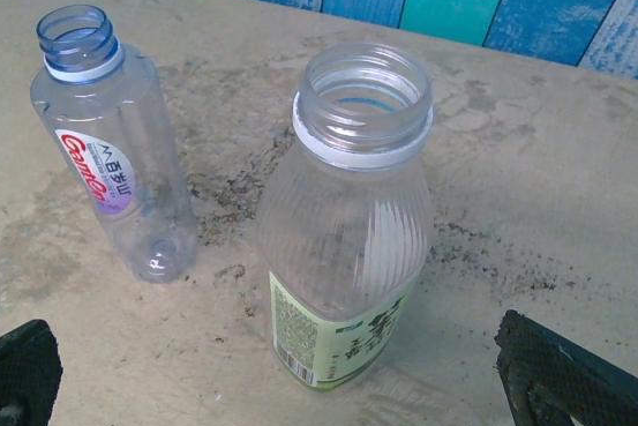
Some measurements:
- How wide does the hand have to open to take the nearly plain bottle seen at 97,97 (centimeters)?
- Roughly 5.1 centimeters.
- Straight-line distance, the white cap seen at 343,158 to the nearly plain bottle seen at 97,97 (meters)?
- Straight line: 0.116 meters.
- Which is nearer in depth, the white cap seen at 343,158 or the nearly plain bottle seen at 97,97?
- It's the white cap.
